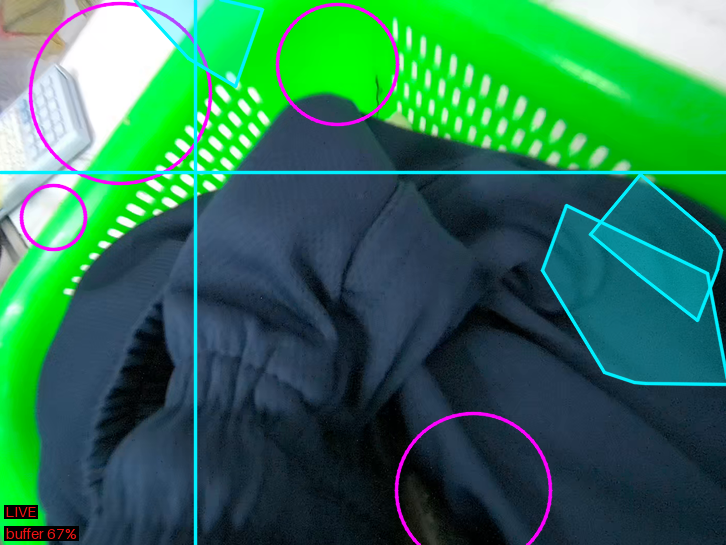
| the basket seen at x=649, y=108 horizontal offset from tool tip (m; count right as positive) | 0.085 |
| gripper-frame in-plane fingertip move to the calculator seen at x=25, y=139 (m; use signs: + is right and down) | (-0.266, -0.068) |
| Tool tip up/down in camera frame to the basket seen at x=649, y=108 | up |
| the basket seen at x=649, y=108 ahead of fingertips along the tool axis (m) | 0.042 |
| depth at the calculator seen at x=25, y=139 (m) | 0.302 |
